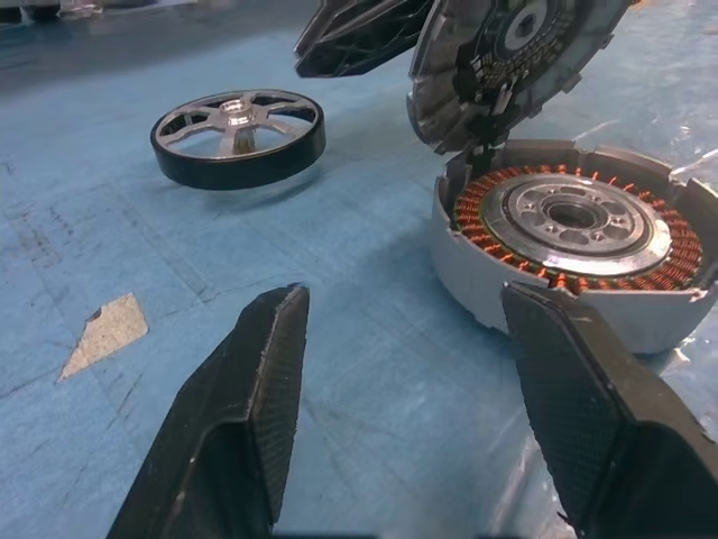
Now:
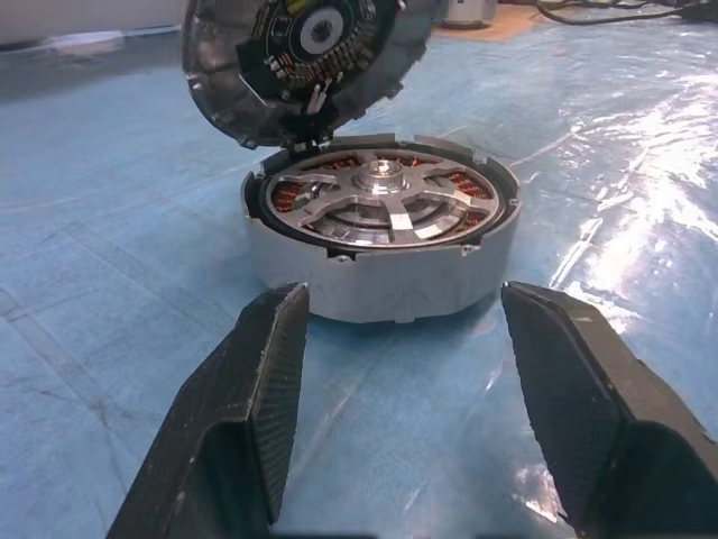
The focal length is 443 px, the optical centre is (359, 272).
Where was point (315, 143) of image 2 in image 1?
[491, 145]
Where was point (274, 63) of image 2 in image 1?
[477, 63]
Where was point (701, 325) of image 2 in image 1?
out of view
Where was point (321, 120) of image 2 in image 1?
[502, 121]
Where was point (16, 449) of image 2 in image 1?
hidden
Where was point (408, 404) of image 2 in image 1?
hidden
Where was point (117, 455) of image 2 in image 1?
[333, 452]
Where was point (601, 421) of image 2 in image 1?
on the gripper
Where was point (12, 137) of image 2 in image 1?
[158, 103]
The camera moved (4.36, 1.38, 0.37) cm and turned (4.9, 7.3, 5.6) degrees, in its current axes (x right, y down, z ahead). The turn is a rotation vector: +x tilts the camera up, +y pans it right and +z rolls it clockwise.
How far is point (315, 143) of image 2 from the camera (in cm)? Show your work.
Match in image 1: (491, 145)
Lens distortion: small
Without the rotation = (491, 145) rotated by (-4.9, -7.3, -5.6) degrees = (419, 179)
Parallax in x = 419 - 315 = 104 px
Pixels from centre = 419 - 359 = 60 px
Depth = (focal length × move right - pixels from centre × move ahead) / parallax = (443 × 4.36 - 60 × 0.37) / 104 = (1931.48 - 22.2) / 104 = 1909.28 / 104 = 18.4 cm
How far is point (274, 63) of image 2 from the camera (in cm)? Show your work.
Match in image 1: (477, 63)
Lens distortion: small
Without the rotation = (477, 63) rotated by (-4.9, -7.3, -5.6) degrees = (397, 104)
Parallax in x = 397 - 274 = 123 px
Pixels from centre = 397 - 359 = 38 px
Depth = (focal length × move right - pixels from centre × move ahead) / parallax = (443 × 4.36 - 38 × 0.37) / 123 = (1931.48 - 14.06) / 123 = 1917.42 / 123 = 15.6 cm
